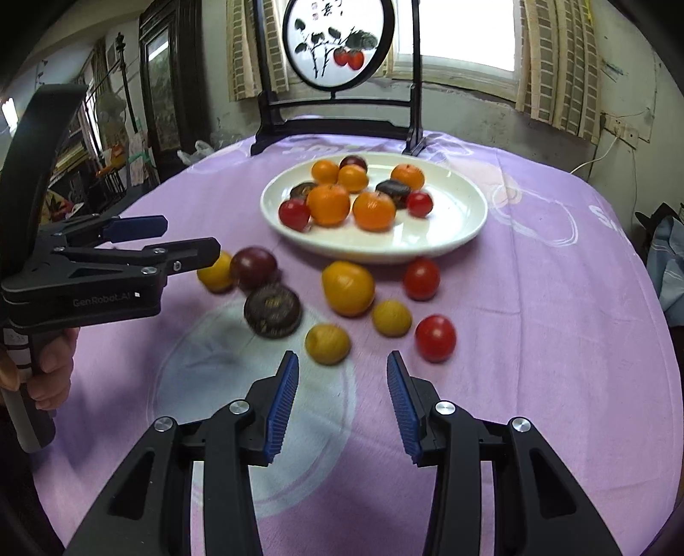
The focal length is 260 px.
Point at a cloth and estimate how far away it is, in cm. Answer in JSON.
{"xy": [549, 300], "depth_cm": 19.2}
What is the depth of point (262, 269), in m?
0.198
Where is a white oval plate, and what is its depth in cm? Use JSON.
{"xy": [457, 219], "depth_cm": 27.3}
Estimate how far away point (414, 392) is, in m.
0.088
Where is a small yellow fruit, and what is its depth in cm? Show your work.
Position in the image: (326, 342)
Opposite edges: (305, 344), (350, 344)
Size in the image = 350 − 305 = 45 px
Real size ≈ 3.0 cm
Depth = focal length × real size / size in the image = 260 × 3.0 / 45 = 17.3 cm
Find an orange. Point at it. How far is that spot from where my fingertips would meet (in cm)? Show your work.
Where the fingertips would meet: at (345, 364), depth ≈ 12.9 cm
Orange: at (374, 209), depth ≈ 24.4 cm
Forward = object depth − fingertip depth = 24.4 − 12.9 = 11.5 cm
Right of the fingertips ≈ 2.9 cm
Down from the fingertips ≈ -11.6 cm
Distance = √(forward² + right² + down²) = √(11.5² + 2.9² + (-11.6)²) = 16.6 cm
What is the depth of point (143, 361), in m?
0.175
